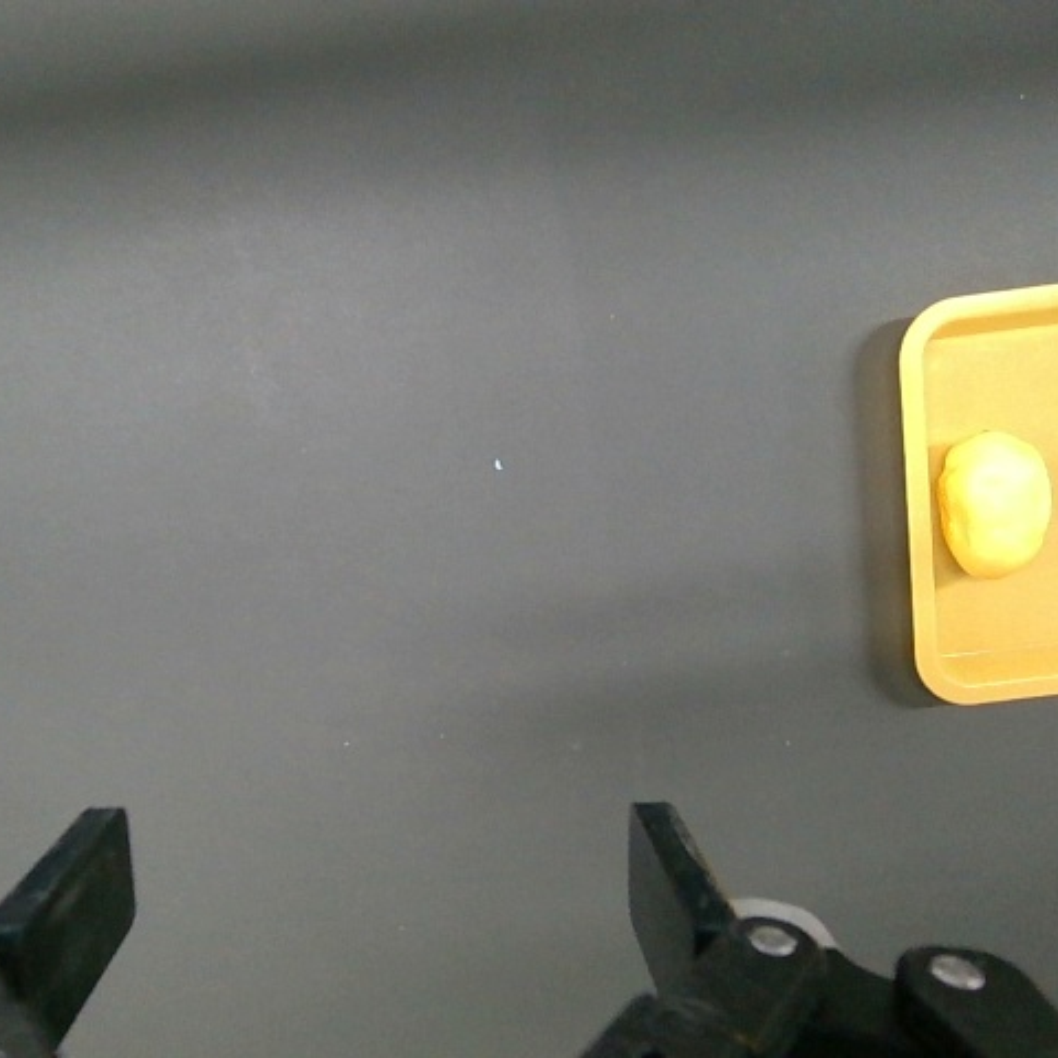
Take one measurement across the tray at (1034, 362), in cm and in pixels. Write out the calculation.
Physical size: about 26.4 cm
Opposite edges: (1017, 292), (1017, 697)
Size in pixels = 697 - 292 = 405 px
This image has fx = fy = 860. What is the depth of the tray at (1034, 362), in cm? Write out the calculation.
Depth = focal length * physical size / size in pixels = 860 * 26.4 / 405 = 56.1 cm
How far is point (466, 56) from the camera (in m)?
0.540
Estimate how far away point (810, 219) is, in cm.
55.0
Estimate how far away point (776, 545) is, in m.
0.579
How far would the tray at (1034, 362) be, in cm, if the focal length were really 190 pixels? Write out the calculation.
Depth = focal length * physical size / size in pixels = 190 * 26.4 / 405 = 12.4 cm
